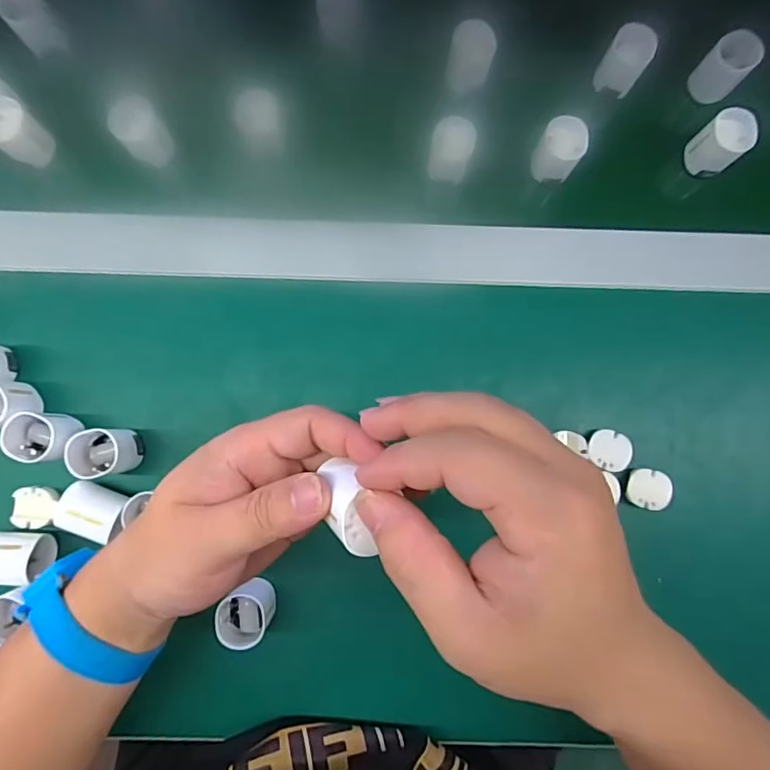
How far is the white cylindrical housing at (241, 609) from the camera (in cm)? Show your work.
Endpoints: (247, 581), (247, 650)
True span ≈ 4.1 cm
Span in the image = 650 − 581 = 69 px
Focal length ≈ 520 px
Depth = focal length × true span ÷ span in the image = 520 × 4.1 ÷ 69 = 30.9 cm
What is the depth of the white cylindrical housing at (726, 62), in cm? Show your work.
Endpoints: (756, 34), (692, 98)
True span ≈ 6.3 cm
Span in the image = √((756 − 692)² + (98 − 34)²) = 91 px
Depth = focal length × true span ÷ span in the image = 520 × 6.3 ÷ 91 = 36.0 cm
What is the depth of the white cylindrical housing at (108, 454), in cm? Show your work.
Endpoints: (63, 454), (144, 454)
True span ≈ 5.0 cm
Span in the image = 144 − 63 = 81 px
Depth = focal length × true span ÷ span in the image = 520 × 5.0 ÷ 81 = 32.1 cm
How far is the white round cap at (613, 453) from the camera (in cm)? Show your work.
Endpoints: (587, 451), (633, 451)
True span ≈ 3.0 cm
Span in the image = 633 − 587 = 46 px
Depth = focal length × true span ÷ span in the image = 520 × 3.0 ÷ 46 = 33.9 cm
